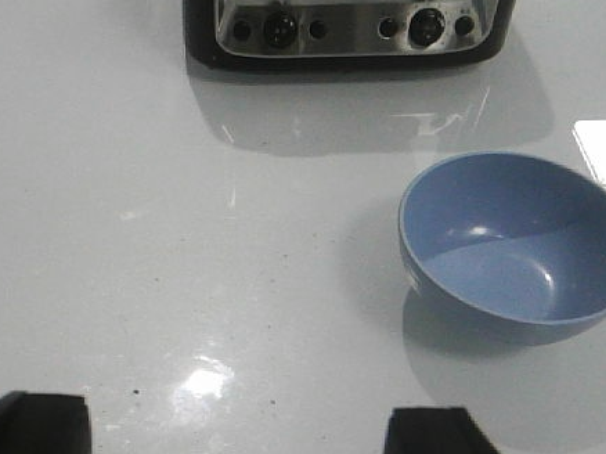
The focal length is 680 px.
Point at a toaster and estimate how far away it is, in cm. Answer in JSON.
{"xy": [238, 29], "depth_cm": 53.6}
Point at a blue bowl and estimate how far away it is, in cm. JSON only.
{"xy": [518, 251], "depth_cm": 44.1}
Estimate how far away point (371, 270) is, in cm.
44.4
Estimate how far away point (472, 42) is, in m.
0.549
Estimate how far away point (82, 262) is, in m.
0.448
